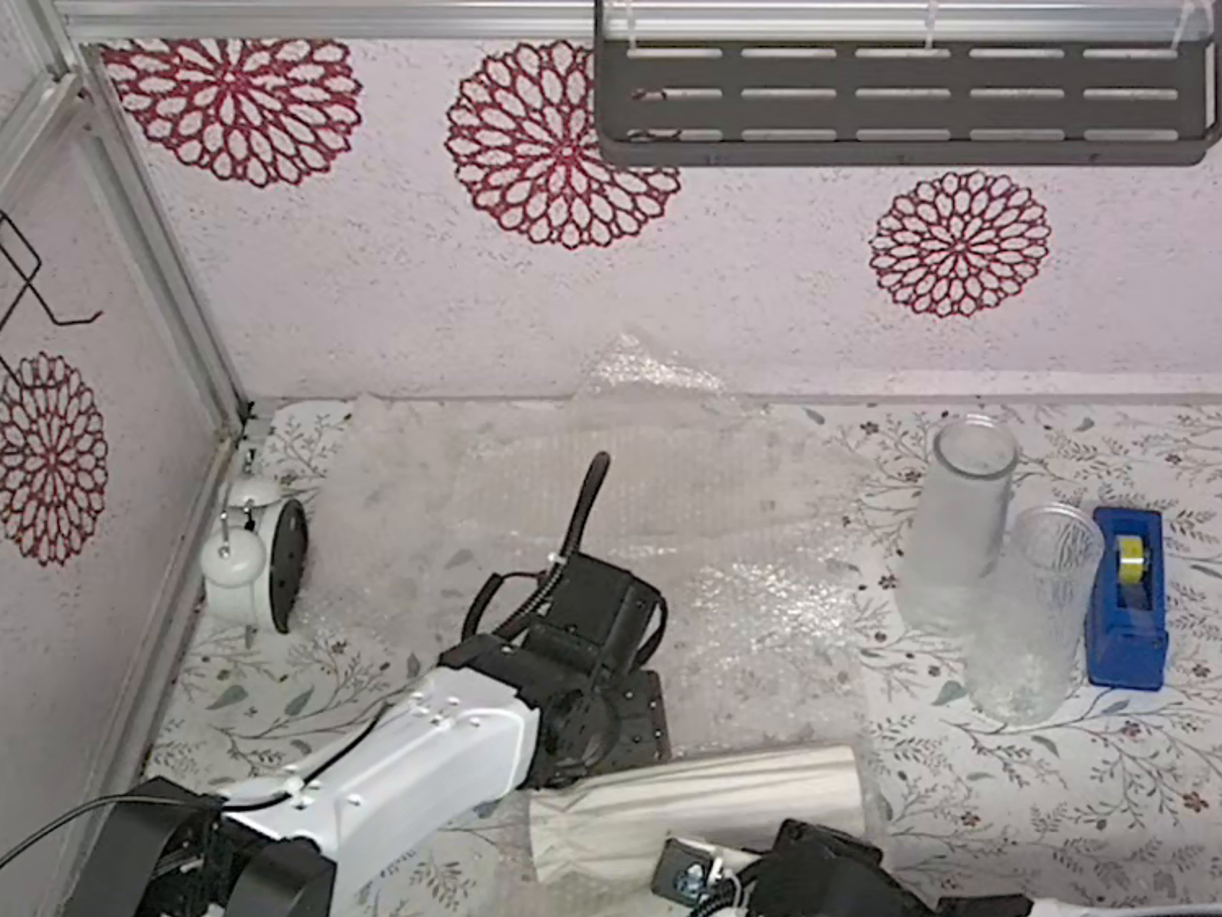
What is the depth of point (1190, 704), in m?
1.02
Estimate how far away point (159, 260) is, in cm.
110.9
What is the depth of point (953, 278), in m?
1.18
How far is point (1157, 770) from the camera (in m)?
0.98
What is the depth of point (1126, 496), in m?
1.17
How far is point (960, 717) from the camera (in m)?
1.02
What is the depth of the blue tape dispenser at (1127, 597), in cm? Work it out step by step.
Physical size: about 15.5 cm
Opposite edges: (1127, 508), (1127, 686)
Size in pixels = 686 - 508 = 178 px
Focal length: about 1210 px
Distance from the camera = focal length * physical size / size in pixels = 1210 * 15.5 / 178 = 105.4 cm
